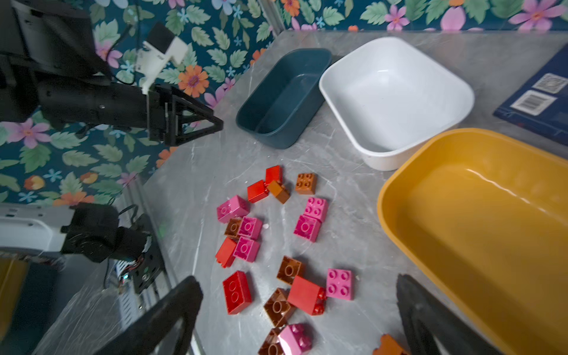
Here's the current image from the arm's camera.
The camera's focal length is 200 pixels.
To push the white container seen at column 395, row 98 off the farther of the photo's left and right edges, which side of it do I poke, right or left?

right

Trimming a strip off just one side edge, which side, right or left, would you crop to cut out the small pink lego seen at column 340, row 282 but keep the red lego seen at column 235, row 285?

right

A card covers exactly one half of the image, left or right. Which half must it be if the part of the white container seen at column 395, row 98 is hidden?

right

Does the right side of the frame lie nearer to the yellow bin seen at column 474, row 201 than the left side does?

yes

